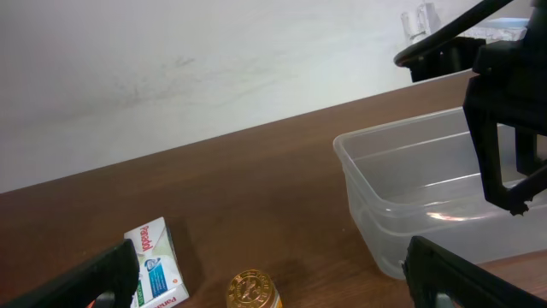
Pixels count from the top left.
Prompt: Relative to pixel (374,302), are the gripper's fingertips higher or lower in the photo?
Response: In the photo, the gripper's fingertips appear higher than pixel (374,302).

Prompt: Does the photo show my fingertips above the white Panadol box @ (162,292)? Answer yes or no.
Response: Yes.

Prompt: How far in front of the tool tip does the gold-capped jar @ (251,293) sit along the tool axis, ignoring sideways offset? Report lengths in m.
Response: Something like 0.077 m.

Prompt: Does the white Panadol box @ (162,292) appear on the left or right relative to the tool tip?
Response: Hmm, left.

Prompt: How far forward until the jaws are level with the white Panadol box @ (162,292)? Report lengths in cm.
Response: The white Panadol box @ (162,292) is 10.9 cm ahead.

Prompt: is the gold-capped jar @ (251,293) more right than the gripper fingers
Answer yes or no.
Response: No.

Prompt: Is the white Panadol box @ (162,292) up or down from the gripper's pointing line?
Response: In the tool frame, pointing straight at the white Panadol box @ (162,292) requires the gripper to move down.

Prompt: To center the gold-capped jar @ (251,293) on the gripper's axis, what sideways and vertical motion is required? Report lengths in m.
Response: To center the gold-capped jar @ (251,293) on the tool axis, the gripper moves 0.017 m left and 0.122 m down.

